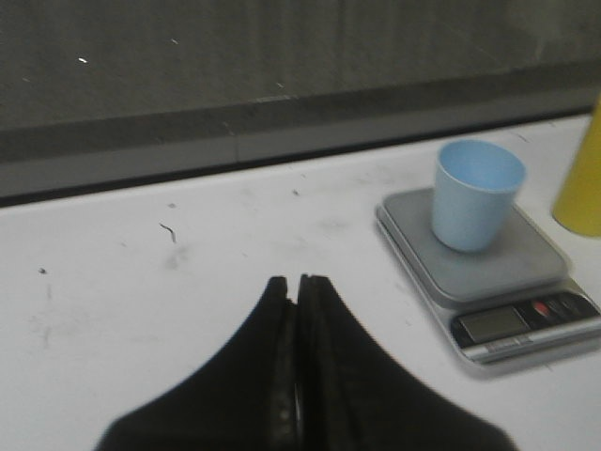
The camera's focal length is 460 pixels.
(1) Pulling the cup toward the side edge of the photo it's closest to: right or left?
Solution: Right
(2) Would taping a card over the left half of the image leave the cup mostly uncovered?
Solution: Yes
